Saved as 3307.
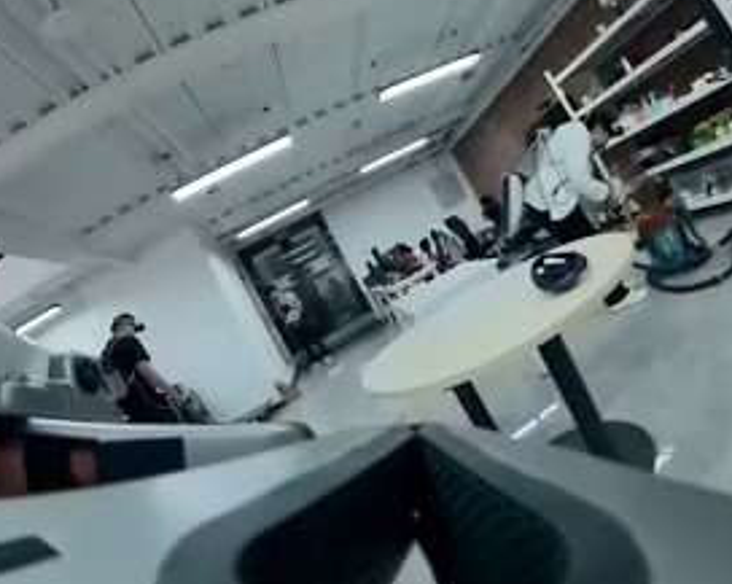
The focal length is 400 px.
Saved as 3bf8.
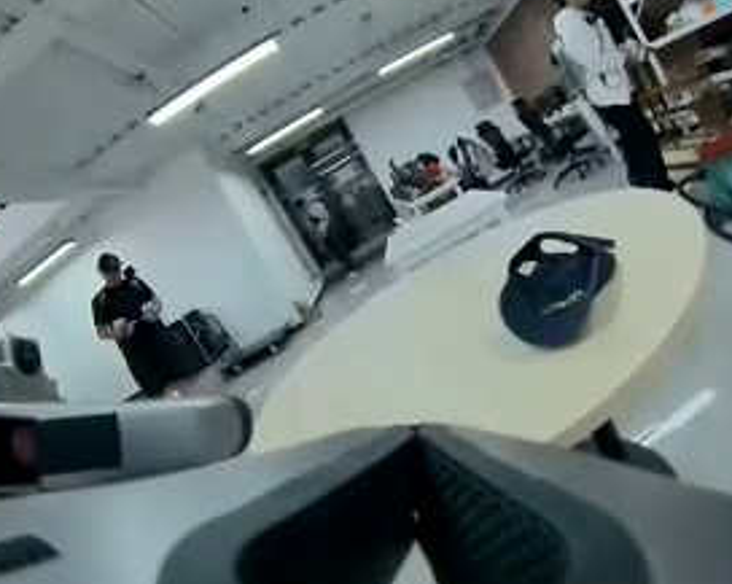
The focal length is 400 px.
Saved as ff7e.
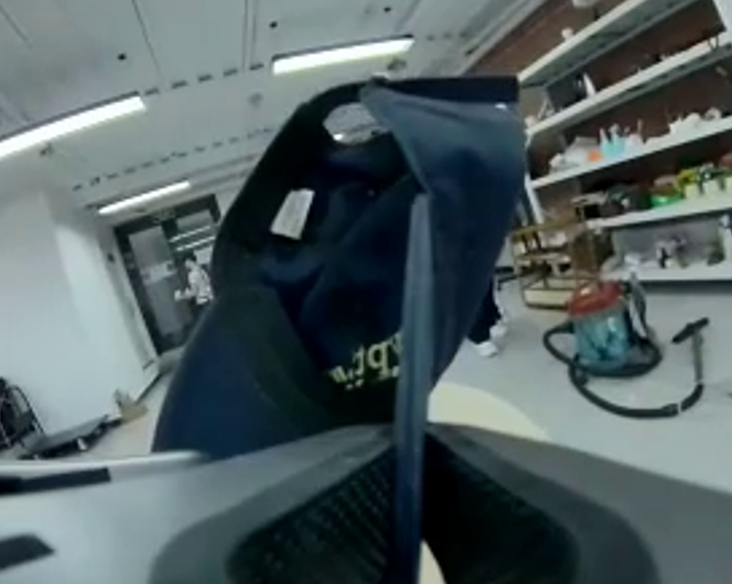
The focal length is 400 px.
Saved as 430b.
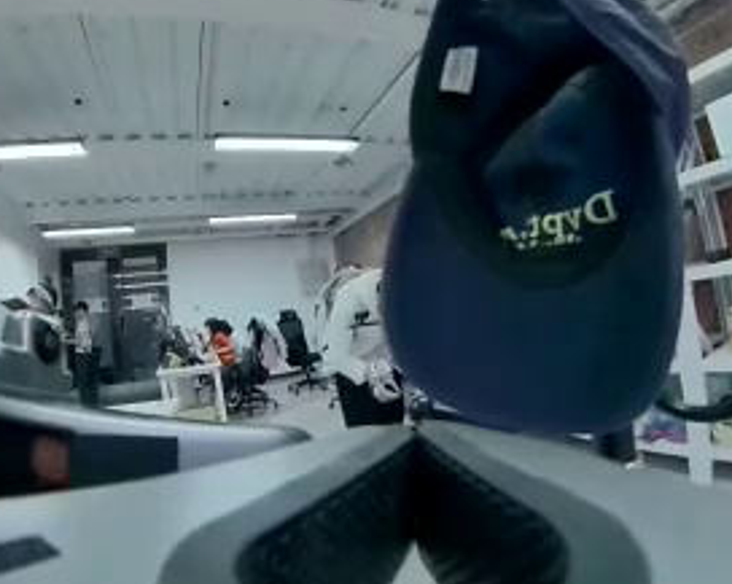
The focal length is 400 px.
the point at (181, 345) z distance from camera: 3.76 metres.
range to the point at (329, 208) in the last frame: 5.43 metres.
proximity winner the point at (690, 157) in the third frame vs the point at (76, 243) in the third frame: The point at (690, 157) in the third frame.
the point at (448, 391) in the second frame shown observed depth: 0.55 metres.
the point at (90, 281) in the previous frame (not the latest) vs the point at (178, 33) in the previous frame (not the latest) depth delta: 2.15 metres.
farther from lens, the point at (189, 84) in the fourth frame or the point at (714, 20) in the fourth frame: The point at (189, 84) in the fourth frame.
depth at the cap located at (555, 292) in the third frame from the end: 0.57 metres.
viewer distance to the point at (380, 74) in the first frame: 3.96 metres.
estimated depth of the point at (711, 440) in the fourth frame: 1.44 metres.
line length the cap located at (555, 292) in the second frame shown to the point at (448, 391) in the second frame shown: 0.22 metres.
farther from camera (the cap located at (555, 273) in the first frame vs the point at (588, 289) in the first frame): The cap located at (555, 273) in the first frame.
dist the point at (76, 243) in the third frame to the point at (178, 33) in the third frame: 3.20 metres.
